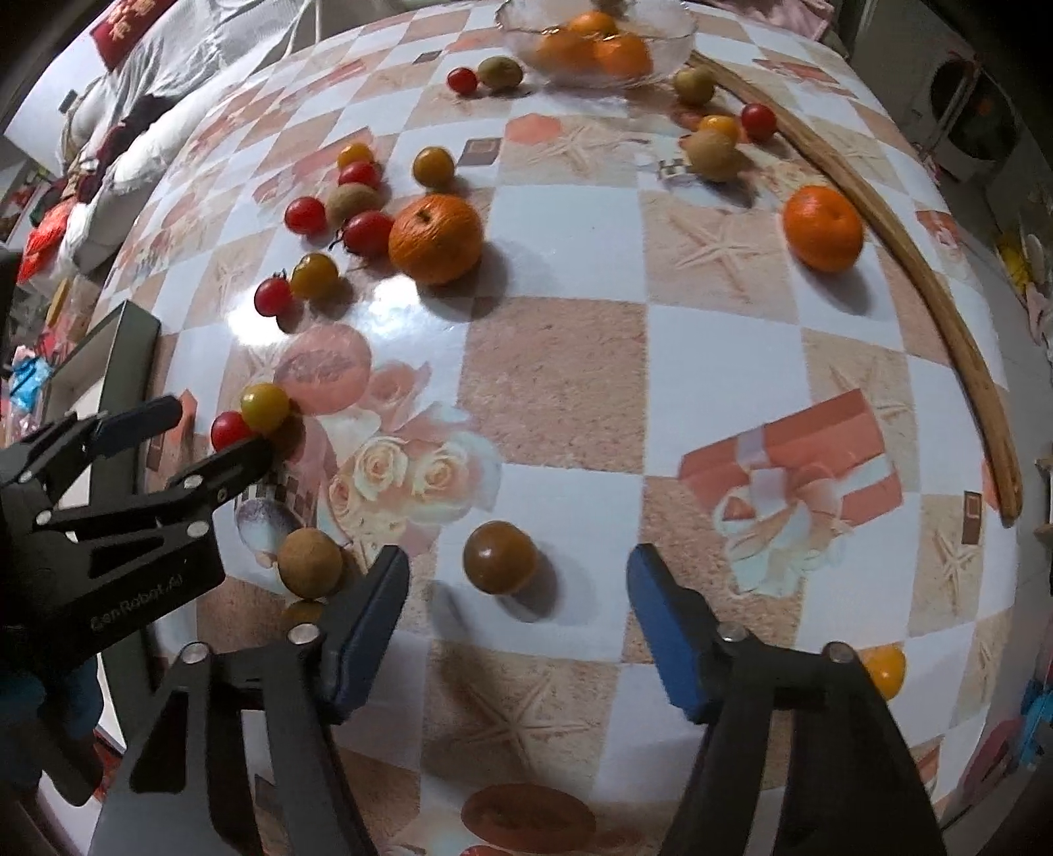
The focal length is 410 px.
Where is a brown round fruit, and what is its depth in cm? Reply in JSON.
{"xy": [499, 557], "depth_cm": 11.1}
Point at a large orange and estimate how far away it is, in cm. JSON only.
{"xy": [436, 236], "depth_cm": 12.5}
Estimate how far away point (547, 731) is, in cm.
11.5
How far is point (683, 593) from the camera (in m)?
0.087
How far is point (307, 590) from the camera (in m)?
0.121
